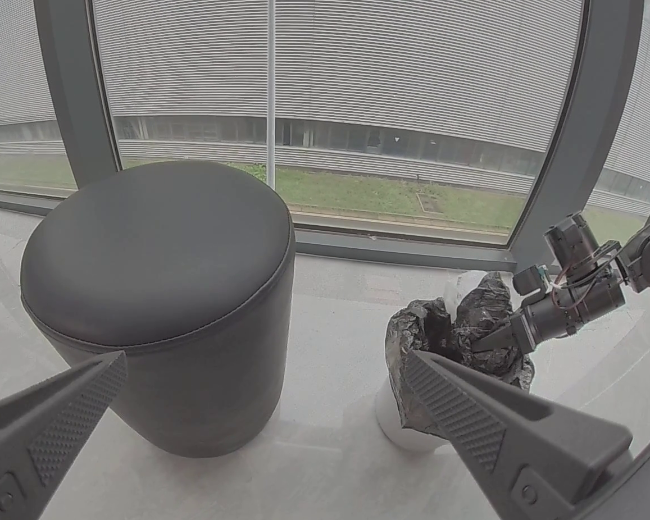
Let me check the distance from pixel (158,133) to pixel (221,392). Use mm. Just the number.
=> 809
Can you tell how far pixel (277,232) is from the camera? Use mm. Just the number.
=> 283
How far off is pixel (259,54) from whoever took this picture? Use mm. Just the number.
=> 611
From the camera's point of view, is pixel (390,226) or pixel (221,392) farther away?
=> pixel (390,226)
Check: pixel (158,133) nearer than 1000 millimetres to camera? True or false?
=> True.
